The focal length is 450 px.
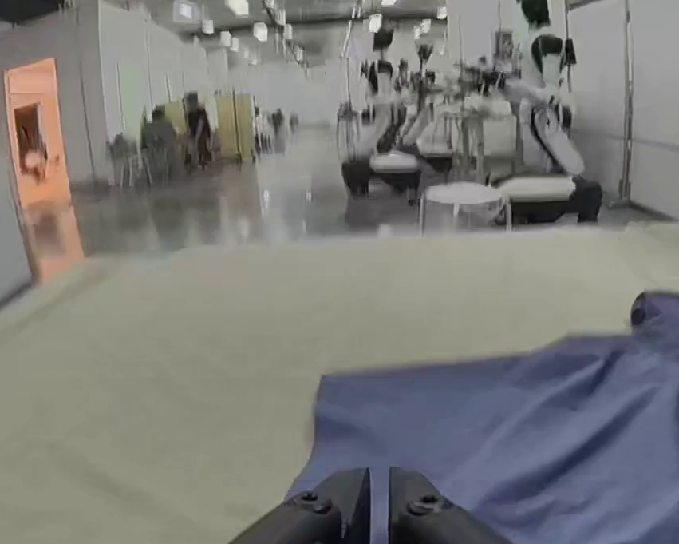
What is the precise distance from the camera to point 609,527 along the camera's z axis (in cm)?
27.1

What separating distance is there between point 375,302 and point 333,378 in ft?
0.798

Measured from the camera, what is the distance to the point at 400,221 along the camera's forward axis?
10.785ft

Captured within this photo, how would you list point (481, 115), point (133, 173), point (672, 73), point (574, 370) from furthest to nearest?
point (133, 173) > point (481, 115) > point (672, 73) > point (574, 370)

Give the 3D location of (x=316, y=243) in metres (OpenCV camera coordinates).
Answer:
(-0.058, -0.072, 1.131)

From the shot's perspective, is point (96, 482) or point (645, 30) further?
point (645, 30)

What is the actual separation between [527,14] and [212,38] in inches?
254.31

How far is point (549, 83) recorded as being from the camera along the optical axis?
7.581 ft

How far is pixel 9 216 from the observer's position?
7.637ft

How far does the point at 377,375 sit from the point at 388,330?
0.417 feet

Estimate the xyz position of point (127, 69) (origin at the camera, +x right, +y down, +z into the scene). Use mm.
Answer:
(-3619, -3389, 6666)

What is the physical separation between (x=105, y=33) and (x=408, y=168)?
18.416 ft

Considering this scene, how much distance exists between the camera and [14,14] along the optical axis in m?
5.161

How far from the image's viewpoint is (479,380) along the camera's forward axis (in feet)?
1.607

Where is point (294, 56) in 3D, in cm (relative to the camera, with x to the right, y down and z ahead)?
(-86.0, -383.6, 750.6)

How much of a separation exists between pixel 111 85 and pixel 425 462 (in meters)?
7.703

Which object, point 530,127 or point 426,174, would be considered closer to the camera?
point 530,127

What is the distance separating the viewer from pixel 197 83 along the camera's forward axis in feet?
23.953

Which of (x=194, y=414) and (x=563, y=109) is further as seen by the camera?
(x=563, y=109)

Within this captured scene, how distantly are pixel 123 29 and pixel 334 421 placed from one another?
819.5cm

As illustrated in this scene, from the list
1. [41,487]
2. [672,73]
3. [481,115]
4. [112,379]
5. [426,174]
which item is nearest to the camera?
[41,487]

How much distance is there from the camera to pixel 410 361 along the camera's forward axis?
554 millimetres

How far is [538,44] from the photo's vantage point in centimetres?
226.0
